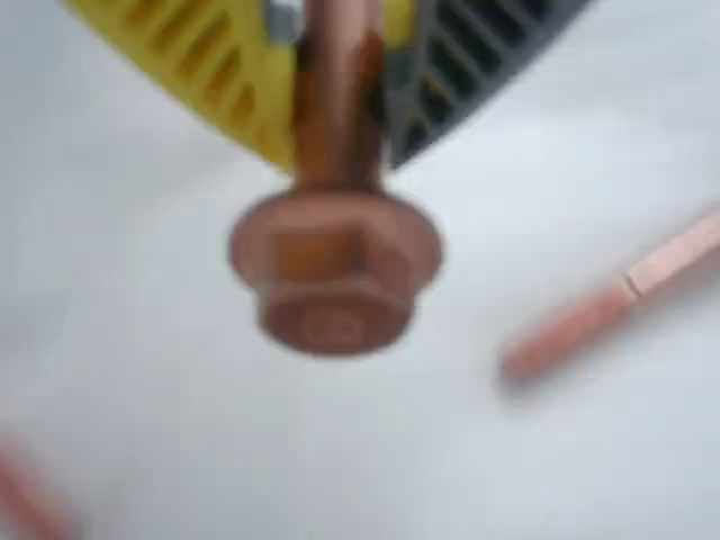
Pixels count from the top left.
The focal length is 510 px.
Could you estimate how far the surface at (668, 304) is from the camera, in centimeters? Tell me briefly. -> The distance from the camera to the surface at (668, 304) is 21.2 cm.
